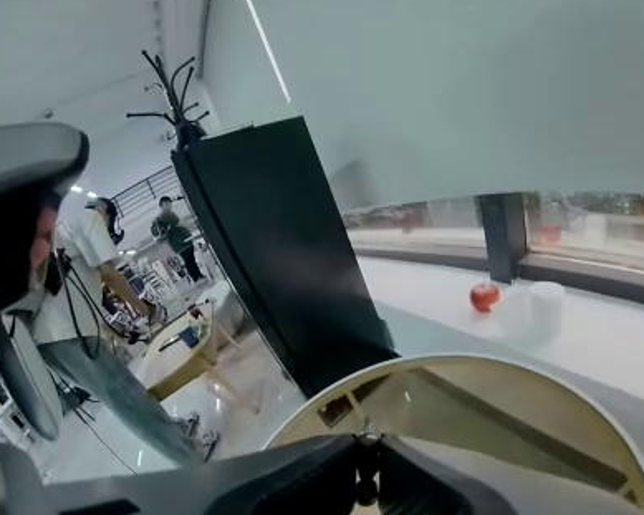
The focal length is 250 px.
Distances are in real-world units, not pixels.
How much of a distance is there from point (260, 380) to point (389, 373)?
125.8cm

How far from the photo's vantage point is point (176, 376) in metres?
0.982

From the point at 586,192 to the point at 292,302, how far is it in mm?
809

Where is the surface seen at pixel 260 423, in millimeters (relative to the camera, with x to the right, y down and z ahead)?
(-346, 816, 1102)

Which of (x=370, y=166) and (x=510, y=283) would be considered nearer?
(x=510, y=283)

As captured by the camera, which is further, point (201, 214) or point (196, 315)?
point (196, 315)

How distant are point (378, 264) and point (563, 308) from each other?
0.885 meters

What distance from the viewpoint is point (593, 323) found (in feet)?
1.115

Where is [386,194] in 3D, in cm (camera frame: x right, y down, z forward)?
(22.9, -23.6, 90.6)

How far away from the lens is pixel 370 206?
1.025m

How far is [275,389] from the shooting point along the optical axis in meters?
1.318

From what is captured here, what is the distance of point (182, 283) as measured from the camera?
4.473 m

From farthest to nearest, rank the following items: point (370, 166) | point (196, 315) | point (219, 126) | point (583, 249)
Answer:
1. point (219, 126)
2. point (196, 315)
3. point (370, 166)
4. point (583, 249)

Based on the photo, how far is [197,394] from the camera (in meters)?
1.583

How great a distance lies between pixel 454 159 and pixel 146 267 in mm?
5778

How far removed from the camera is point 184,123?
1055 millimetres

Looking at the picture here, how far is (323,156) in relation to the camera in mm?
1173

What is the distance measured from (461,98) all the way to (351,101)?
0.436 metres

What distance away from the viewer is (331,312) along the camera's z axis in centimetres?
85.6

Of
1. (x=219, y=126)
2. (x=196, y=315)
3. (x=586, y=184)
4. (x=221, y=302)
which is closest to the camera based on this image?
(x=586, y=184)

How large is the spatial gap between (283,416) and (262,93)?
179.7cm

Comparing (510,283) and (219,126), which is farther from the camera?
(219,126)

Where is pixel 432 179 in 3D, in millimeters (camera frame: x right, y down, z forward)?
(313, -240, 692)
